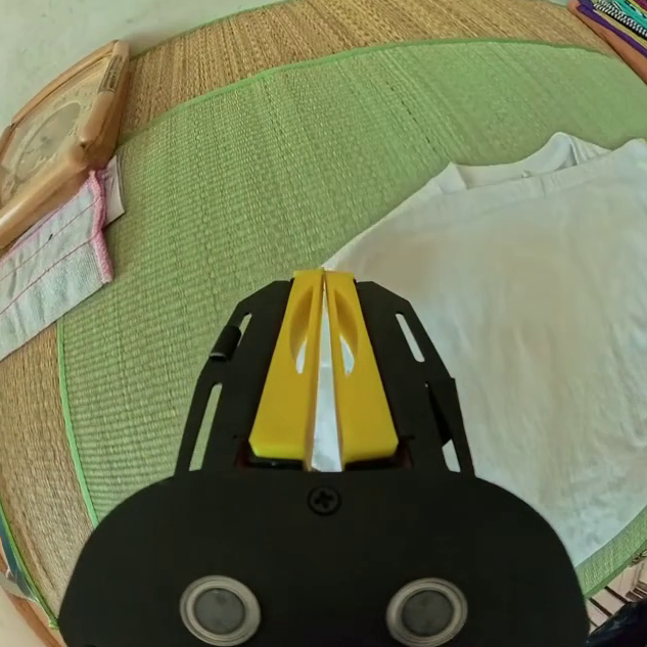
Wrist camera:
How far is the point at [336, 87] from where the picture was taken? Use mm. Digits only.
274
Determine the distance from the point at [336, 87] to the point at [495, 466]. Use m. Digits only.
0.435
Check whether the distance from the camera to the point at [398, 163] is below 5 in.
nope
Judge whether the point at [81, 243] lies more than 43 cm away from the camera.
nope
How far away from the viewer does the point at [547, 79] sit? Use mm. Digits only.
254
